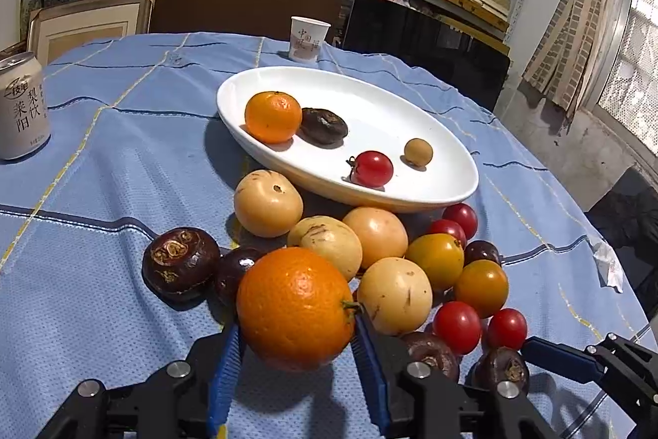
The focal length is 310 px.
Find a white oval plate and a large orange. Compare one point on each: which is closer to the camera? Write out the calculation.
White oval plate: pixel (380, 119), depth ≈ 34.2 cm
Large orange: pixel (295, 298), depth ≈ 9.5 cm
Compare the depths: 9.5 < 34.2
Closer to the camera: large orange
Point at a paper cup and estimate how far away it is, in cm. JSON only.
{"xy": [308, 34], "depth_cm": 45.6}
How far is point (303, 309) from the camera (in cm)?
9.4
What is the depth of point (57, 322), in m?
0.116
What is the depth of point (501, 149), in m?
0.414
